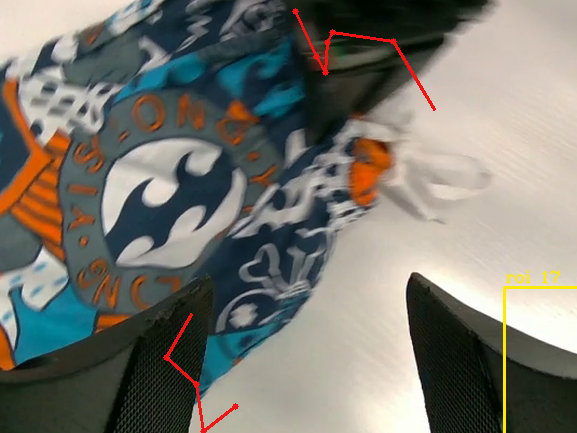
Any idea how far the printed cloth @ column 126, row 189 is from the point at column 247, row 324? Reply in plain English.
Taking depth into account, the printed cloth @ column 126, row 189 and the point at column 247, row 324 are 126 mm apart.
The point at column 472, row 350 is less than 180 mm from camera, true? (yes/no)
Yes.
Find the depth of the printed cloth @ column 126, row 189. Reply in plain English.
In camera coordinates, the printed cloth @ column 126, row 189 has a depth of 283 mm.
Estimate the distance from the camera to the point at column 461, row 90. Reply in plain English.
The camera is separated from the point at column 461, row 90 by 275 mm.
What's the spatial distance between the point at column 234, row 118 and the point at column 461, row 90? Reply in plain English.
Taking depth into account, the point at column 234, row 118 and the point at column 461, row 90 are 153 mm apart.
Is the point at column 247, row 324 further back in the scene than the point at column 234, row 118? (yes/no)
No.
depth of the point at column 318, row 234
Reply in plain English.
The point at column 318, row 234 lies at roughly 233 mm from the camera.
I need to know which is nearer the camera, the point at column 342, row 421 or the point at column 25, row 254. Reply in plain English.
Between the point at column 342, row 421 and the point at column 25, row 254, the lens is nearest to the point at column 342, row 421.
